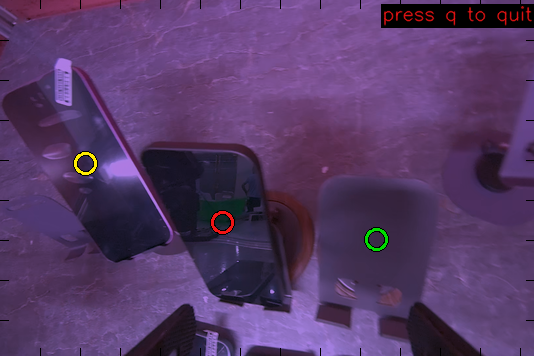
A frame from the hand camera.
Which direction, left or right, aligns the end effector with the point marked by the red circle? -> Left.
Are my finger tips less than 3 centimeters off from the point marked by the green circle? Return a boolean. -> False
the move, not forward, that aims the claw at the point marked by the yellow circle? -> Left 17.0 centimeters, up 2.5 centimeters.
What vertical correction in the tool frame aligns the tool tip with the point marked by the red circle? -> Up 0.6 centimeters.
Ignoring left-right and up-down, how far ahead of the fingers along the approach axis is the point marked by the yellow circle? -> About 11.0 centimeters.
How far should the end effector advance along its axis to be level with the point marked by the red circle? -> About 5.8 centimeters.
